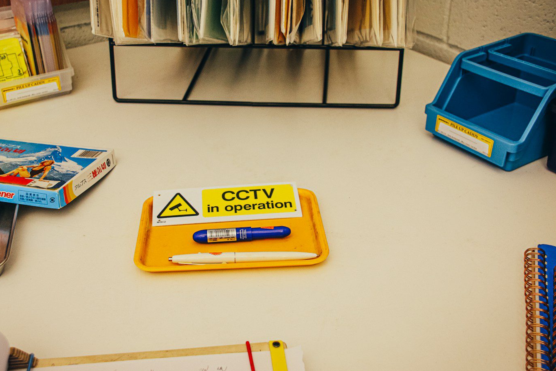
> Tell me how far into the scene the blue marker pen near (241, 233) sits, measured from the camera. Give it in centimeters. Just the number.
72.6
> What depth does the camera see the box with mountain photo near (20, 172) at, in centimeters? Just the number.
79.5
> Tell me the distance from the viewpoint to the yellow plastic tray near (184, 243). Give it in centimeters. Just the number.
73.3
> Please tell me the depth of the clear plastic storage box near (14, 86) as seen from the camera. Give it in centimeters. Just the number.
97.1
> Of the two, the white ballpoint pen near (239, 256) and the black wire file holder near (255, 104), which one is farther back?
black wire file holder
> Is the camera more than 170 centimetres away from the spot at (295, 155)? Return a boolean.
false
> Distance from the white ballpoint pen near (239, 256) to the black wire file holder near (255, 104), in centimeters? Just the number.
32.1
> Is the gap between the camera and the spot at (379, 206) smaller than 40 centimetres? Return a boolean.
false
